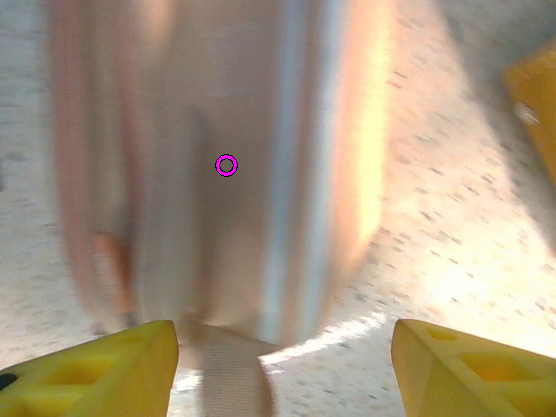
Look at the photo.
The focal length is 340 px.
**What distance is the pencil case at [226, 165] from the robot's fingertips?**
around 3.0 inches

